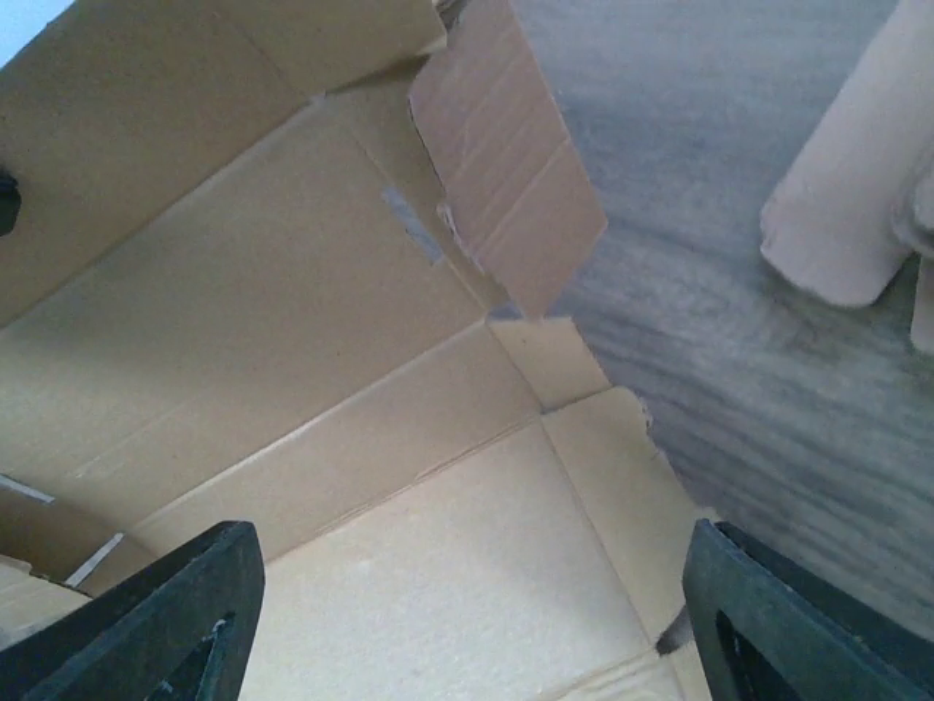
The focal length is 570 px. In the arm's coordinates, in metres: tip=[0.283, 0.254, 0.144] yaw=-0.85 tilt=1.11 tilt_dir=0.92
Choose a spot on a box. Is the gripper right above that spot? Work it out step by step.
Box: pixel (283, 208)
Spot straight below the gripper: (619, 661)
Error right in the image ≈ -0.051 m
Error up in the image ≈ 0.097 m
Image right, in the arm's axes = (cos(yaw), sin(yaw)) = (cos(-0.85), sin(-0.85)) = (0.660, -0.751)
Image up, in the arm's axes = (-sin(yaw), cos(yaw)) = (0.751, 0.660)
Move = error right * image right + error up * image up = -0.051 * (0.660, -0.751) + 0.097 * (0.751, 0.660) = (0.039, 0.102) m
Target = tip + move = (0.283, 0.254) + (0.039, 0.102) = (0.322, 0.356) m
Distance to move = sqrt(0.039^2 + 0.102^2) = 0.109 m
Lined up (within 0.02 m)? 0.109 >= 0.02, so no
